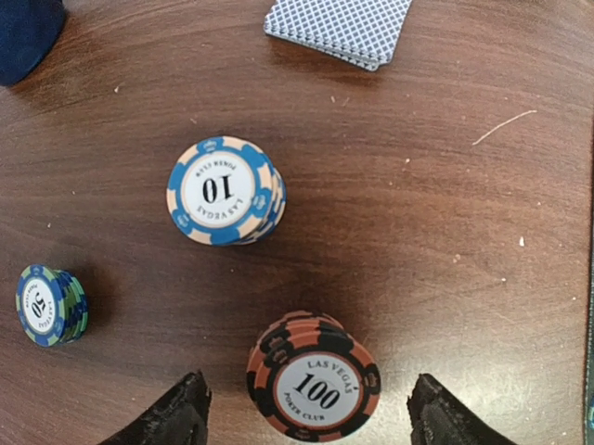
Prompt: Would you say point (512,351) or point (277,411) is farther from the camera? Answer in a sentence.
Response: It's point (512,351).

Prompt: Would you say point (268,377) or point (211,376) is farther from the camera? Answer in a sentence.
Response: It's point (211,376).

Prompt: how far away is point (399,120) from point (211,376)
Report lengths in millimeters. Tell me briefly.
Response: Around 148 mm.

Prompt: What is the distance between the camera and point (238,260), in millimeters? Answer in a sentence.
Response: It's 133 mm away.

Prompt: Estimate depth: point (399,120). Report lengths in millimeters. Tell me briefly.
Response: 137 mm, roughly.

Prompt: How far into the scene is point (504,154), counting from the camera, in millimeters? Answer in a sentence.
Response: That's 134 mm.

